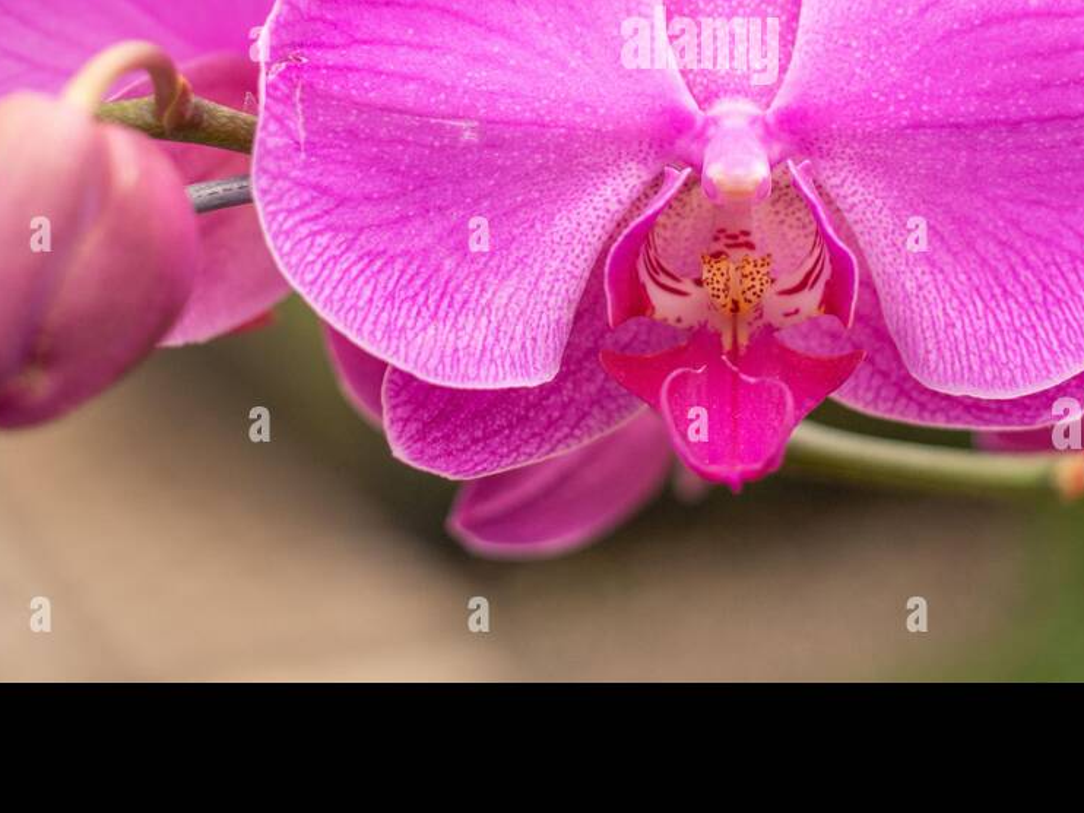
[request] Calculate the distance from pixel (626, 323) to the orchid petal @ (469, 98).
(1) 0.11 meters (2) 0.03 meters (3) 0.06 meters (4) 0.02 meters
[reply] (2) 0.03 meters
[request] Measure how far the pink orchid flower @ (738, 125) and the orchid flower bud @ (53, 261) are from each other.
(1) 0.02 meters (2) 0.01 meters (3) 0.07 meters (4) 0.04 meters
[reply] (3) 0.07 meters
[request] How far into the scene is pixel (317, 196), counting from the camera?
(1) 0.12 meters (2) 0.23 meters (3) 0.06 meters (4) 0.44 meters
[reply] (2) 0.23 meters
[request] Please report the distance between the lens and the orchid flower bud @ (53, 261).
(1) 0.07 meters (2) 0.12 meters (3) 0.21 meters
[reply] (3) 0.21 meters
